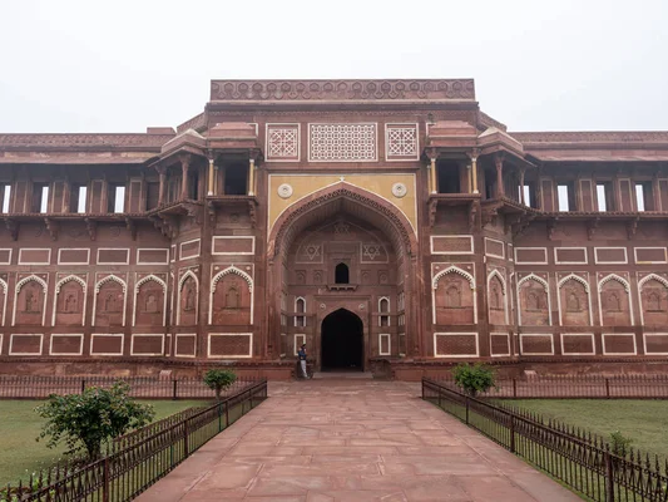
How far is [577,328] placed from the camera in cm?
1841

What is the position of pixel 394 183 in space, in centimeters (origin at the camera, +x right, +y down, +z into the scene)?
(201, -224, 1770)

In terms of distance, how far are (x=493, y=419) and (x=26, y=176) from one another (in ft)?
59.4

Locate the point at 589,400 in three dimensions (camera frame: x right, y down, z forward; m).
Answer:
(5.87, 3.43, 12.14)

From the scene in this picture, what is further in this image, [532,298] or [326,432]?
[532,298]

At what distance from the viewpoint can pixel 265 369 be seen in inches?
646

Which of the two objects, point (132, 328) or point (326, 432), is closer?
point (326, 432)

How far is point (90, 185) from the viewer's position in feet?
62.8

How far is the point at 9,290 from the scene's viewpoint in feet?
61.1

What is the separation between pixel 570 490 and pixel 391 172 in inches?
536

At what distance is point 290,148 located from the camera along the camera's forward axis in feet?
59.0

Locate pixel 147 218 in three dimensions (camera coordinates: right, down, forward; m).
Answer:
(-6.51, -1.12, 18.51)

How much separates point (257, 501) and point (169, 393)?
9.52m

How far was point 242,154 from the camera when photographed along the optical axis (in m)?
17.3

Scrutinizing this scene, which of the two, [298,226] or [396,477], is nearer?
[396,477]

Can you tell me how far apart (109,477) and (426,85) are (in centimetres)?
1685

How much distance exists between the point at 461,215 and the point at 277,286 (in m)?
6.43

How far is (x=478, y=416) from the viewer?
28.3 ft

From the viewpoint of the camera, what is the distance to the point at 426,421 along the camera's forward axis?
9120 mm

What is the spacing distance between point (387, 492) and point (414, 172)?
45.4 feet

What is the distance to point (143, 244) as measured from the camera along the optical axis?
1901 centimetres

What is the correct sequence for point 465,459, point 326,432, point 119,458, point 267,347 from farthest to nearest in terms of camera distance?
point 267,347, point 326,432, point 465,459, point 119,458

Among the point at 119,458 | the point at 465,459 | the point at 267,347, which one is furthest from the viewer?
the point at 267,347
